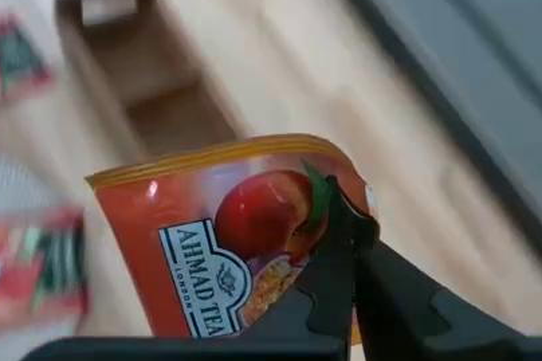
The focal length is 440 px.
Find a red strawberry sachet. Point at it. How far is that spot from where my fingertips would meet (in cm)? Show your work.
Where the fingertips would meet: pixel (352, 245), depth: about 10.9 cm
Red strawberry sachet: pixel (15, 274), depth: about 25.9 cm
Ahead = object depth - fingertip depth = 25.9 - 10.9 = 15.0 cm
Right of the fingertips: about -18.7 cm
Down from the fingertips: about 4.3 cm
Total distance = sqrt(ahead^2 + right^2 + down^2) = sqrt(15.0^2 + (-18.7)^2 + 4.3^2) = 24.4 cm
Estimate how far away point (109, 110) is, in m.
0.283
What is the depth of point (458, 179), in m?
0.411
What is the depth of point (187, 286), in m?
0.109
